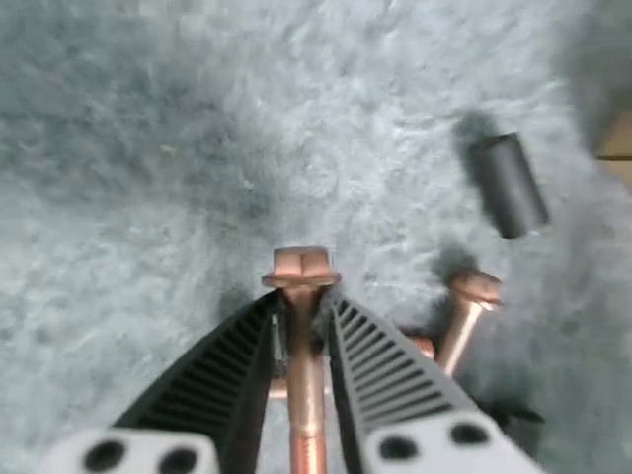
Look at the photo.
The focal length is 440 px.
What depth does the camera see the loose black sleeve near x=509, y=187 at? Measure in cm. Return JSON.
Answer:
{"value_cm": 14.8}
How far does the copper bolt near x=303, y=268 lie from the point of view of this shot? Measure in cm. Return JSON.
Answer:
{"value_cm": 12.0}
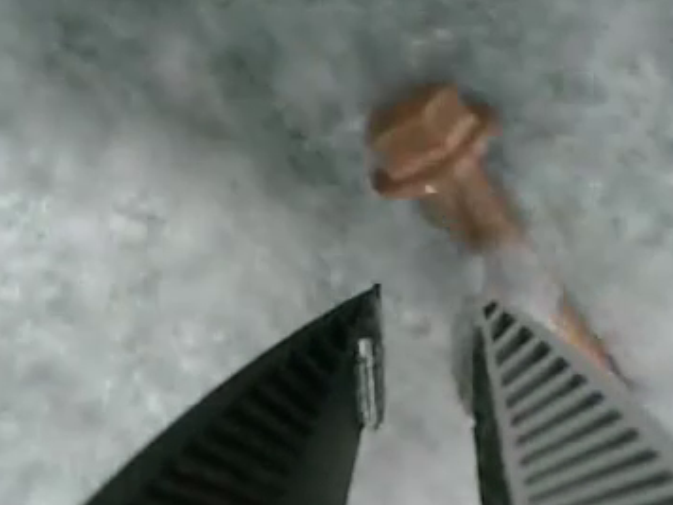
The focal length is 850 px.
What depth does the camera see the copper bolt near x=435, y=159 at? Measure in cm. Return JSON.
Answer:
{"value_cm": 12.2}
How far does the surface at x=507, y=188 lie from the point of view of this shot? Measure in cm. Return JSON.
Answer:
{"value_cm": 13.1}
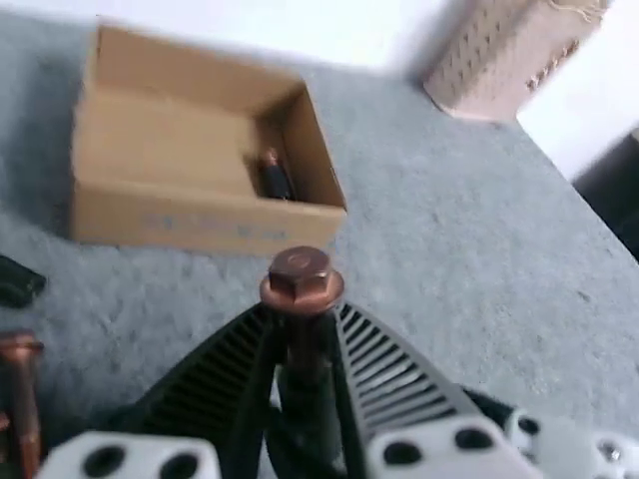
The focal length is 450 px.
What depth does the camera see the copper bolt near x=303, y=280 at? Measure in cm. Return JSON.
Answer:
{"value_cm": 11.4}
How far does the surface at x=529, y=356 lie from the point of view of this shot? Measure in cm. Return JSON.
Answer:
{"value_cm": 33.9}
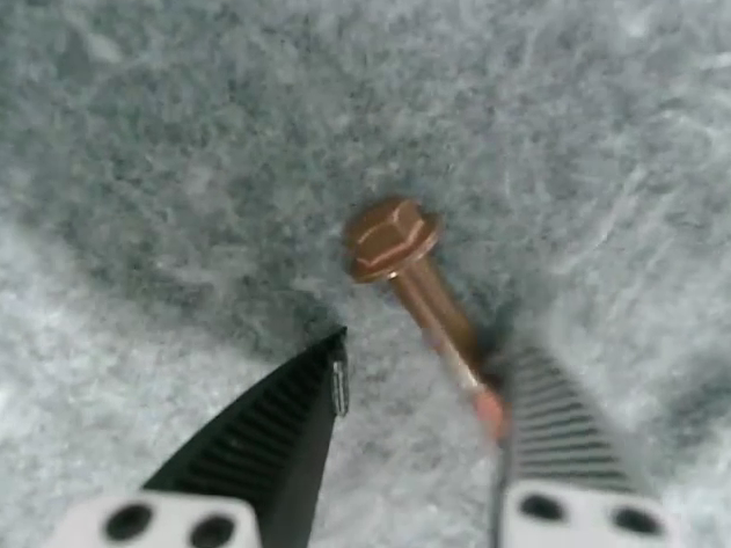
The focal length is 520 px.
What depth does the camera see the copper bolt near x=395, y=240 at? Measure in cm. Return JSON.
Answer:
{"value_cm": 10.3}
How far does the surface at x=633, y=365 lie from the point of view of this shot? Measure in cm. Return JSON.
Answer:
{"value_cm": 12.8}
